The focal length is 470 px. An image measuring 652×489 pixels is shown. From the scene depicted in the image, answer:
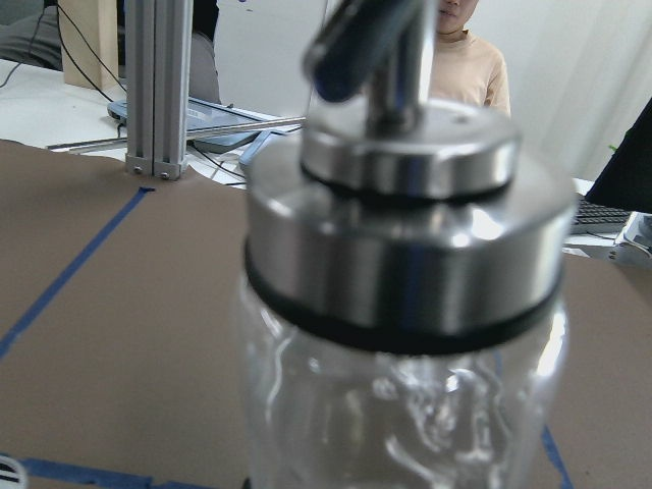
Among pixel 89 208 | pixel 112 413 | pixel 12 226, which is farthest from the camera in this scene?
pixel 89 208

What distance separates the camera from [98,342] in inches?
13.64

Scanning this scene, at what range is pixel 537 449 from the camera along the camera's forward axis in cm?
33.9

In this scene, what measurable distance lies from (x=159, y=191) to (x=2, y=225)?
0.529 feet

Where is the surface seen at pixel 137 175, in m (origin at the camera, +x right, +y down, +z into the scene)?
(-0.229, -0.081, 0.568)

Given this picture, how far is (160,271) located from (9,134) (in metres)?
0.623

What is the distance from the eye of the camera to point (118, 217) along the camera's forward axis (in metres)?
0.492

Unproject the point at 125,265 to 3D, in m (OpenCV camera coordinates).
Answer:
(-0.184, 0.020, 0.429)

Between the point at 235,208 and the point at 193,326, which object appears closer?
the point at 193,326

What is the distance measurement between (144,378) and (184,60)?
1.137 ft

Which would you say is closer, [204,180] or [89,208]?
[89,208]

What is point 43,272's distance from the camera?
400 millimetres

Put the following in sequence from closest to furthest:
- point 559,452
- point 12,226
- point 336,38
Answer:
point 336,38 → point 559,452 → point 12,226

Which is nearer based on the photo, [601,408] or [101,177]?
[601,408]

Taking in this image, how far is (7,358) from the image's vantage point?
32.0 cm

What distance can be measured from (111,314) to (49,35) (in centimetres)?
119.0

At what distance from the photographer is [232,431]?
30.5 centimetres

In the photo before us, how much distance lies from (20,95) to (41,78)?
0.142 m

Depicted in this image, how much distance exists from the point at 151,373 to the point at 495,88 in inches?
59.81

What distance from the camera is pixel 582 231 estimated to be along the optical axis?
37.06 inches

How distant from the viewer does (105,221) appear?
0.482m

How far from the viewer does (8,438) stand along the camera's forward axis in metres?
0.272

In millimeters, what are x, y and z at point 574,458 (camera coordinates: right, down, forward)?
(179, 156, 340)
